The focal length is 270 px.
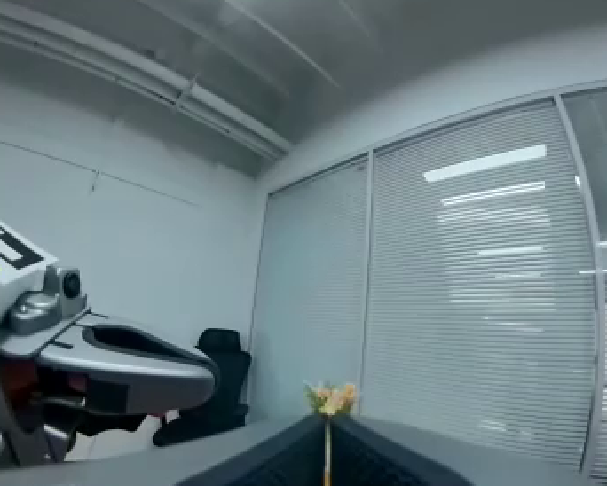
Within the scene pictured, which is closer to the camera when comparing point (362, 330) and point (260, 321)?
point (362, 330)

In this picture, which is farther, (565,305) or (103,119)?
(103,119)

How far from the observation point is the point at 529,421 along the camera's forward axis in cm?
69.3

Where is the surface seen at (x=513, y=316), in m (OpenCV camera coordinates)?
(0.861, 0.279, 0.886)

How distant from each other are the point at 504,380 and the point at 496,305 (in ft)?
1.036

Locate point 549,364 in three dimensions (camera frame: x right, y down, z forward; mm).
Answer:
(942, 435, 722)

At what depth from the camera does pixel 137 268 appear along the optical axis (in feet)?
6.070

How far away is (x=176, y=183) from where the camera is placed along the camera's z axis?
216.9cm

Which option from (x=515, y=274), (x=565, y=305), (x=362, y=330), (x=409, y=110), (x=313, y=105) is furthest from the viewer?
(x=313, y=105)

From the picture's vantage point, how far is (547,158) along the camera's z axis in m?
0.934

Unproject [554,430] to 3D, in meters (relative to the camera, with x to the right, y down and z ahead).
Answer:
(0.950, 0.674, 0.611)

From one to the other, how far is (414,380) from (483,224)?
0.807 metres

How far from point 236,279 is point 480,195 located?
1.919 metres

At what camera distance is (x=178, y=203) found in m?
2.148

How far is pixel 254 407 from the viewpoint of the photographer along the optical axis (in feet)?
6.049

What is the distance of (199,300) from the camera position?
2.079 metres

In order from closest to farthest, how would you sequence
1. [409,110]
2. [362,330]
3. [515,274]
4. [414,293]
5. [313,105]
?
[515,274] → [414,293] → [362,330] → [409,110] → [313,105]

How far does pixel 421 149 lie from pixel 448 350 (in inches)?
43.35

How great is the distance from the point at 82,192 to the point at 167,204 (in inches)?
25.81

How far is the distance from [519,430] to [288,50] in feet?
10.210

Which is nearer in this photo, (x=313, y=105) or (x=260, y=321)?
(x=260, y=321)

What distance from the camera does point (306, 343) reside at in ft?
5.408

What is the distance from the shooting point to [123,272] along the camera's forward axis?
5.843ft
